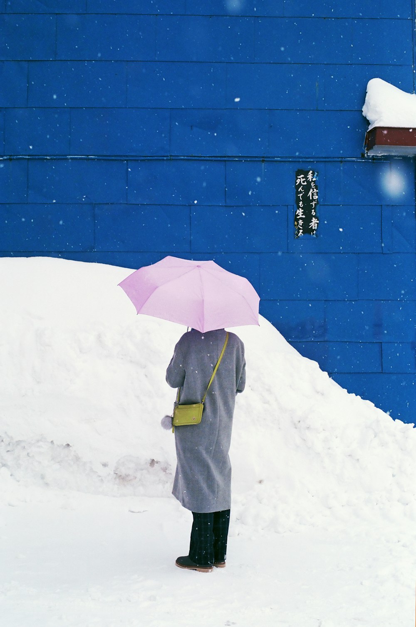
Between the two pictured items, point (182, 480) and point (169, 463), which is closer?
point (182, 480)

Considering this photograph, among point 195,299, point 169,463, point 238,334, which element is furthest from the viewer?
point 238,334

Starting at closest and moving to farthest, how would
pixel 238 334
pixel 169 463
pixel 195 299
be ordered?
pixel 195 299, pixel 169 463, pixel 238 334

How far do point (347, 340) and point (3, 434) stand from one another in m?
3.78

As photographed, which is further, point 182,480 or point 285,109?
point 285,109

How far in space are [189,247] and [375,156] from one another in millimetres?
2377

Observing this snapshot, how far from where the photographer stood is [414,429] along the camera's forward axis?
5.20 m

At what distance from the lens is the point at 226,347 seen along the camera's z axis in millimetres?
3336

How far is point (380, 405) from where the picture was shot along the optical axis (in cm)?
639

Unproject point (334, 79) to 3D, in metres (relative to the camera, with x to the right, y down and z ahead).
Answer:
(1.46, -2.69, 6.50)

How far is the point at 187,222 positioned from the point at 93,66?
2.05 m

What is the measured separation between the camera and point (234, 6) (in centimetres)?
644

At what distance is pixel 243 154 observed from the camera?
6.43 metres

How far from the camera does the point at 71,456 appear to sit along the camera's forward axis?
4621 millimetres

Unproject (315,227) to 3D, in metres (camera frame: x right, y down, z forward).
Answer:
(1.22, -0.98, 6.43)

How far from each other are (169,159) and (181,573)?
4.51 metres

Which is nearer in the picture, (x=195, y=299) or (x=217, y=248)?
(x=195, y=299)

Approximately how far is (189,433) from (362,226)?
407 cm

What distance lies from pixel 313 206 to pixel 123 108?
241 cm

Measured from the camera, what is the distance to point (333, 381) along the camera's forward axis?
6281 mm

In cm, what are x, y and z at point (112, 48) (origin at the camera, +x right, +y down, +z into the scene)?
(-108, -299, 638)

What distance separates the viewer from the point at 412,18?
6566 millimetres

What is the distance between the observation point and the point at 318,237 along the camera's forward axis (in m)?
6.43
